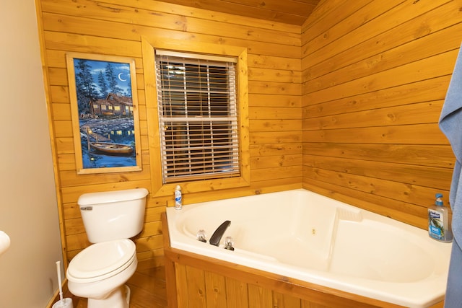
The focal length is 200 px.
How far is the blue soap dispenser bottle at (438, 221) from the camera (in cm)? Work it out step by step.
Endpoints: (437, 193), (443, 242)
True size ≈ 27.6 cm
Apparent size = √((443 - 437)² + (242 - 193)²) = 49 px
Depth = focal length · true size / apparent size = 200 · 27.6 / 49 = 112.7 cm
